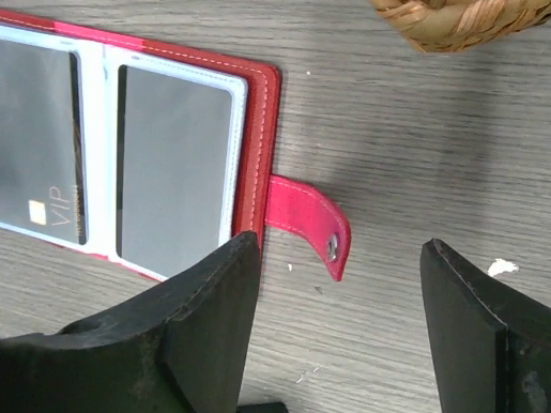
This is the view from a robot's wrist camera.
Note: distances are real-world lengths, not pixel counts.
[request] How far apart, point to point, are pixel (x=226, y=163) and pixel (x=383, y=367)? No need to be exact.
[reply] Around 11 cm.
[request] Tell me the depth offset from pixel (x=225, y=314) to pixel (x=111, y=291). No need to be exact.
[reply] Around 13 cm.
[request] Which one is closer up, pixel (x=255, y=264) or pixel (x=106, y=189)?
[reply] Pixel (x=255, y=264).
